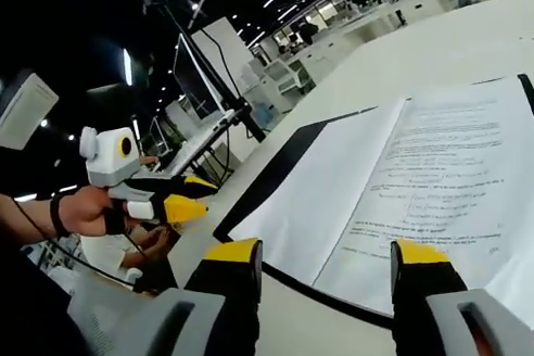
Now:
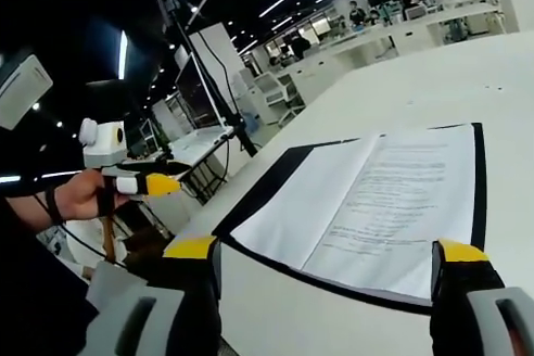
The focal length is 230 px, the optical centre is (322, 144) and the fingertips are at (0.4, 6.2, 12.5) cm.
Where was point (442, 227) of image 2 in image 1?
[517, 210]
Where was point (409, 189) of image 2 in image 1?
[457, 160]
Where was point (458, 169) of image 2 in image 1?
[517, 129]
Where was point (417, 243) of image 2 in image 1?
[484, 240]
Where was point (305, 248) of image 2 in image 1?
[318, 252]
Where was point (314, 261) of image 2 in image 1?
[330, 272]
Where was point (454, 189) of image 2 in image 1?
[518, 154]
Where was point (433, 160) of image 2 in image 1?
[481, 120]
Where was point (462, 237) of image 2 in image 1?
out of view
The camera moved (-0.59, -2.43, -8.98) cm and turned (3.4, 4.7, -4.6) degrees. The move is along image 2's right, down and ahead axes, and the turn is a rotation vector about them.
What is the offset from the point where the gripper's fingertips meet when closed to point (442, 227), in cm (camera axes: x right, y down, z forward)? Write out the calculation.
Match in image 1: (517, 210)
Lens distortion: too large to triangulate
Depth by eye ≈ 21.2 cm
Right of the camera ≈ 12.9 cm
Down from the camera ≈ 9.0 cm
Offset = (right, down, depth) - fingertips = (12.9, 9.0, 21.2) - (0.4, 6.2, 12.5) = (12.5, 2.8, 8.7) cm
If I closed now, would that point be between the fingertips? no
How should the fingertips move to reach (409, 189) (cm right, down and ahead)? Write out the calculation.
Match in image 1: (457, 160)
Lens distortion: too large to triangulate
Depth by eye ≈ 29.1 cm
Right of the camera ≈ 11.8 cm
Down from the camera ≈ 6.0 cm
Offset = (right, down, depth) - fingertips = (11.8, 6.0, 29.1) - (0.4, 6.2, 12.5) = (11.4, -0.2, 16.6) cm
If I closed now, would that point be between the fingertips? no
